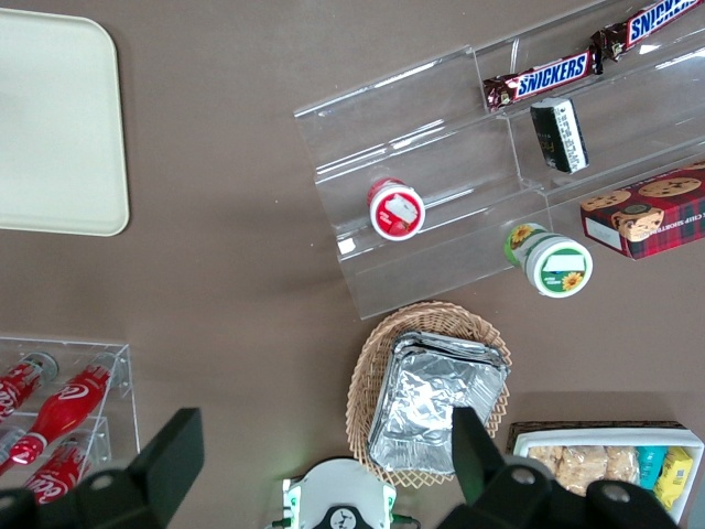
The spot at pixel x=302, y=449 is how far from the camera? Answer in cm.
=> 68.8 cm
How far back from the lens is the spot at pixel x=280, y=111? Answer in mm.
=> 536 mm
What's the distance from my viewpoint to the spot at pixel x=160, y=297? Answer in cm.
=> 60.5 cm
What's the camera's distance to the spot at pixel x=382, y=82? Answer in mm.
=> 528 mm
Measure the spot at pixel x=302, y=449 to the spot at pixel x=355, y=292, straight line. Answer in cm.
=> 32.7 cm
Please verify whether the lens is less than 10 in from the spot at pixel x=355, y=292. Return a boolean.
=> false
